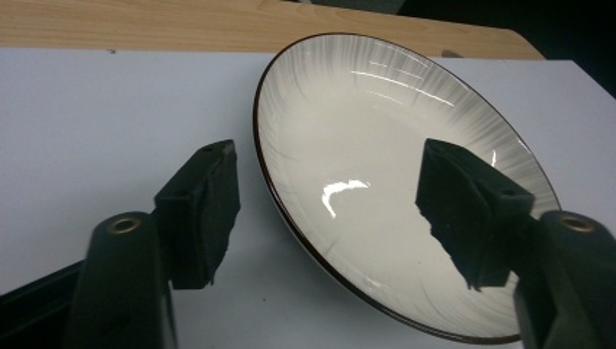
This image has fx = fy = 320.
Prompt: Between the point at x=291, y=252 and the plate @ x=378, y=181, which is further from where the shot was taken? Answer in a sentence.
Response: Comparing the point at x=291, y=252 and the plate @ x=378, y=181, the more distant object is the plate @ x=378, y=181.

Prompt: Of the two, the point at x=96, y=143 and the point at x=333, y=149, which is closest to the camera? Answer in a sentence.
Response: The point at x=96, y=143 and the point at x=333, y=149 differ in depth, and the closer of them is the point at x=96, y=143.

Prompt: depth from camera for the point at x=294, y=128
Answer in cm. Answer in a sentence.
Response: From where the picture was taken, the point at x=294, y=128 is about 18 cm away.

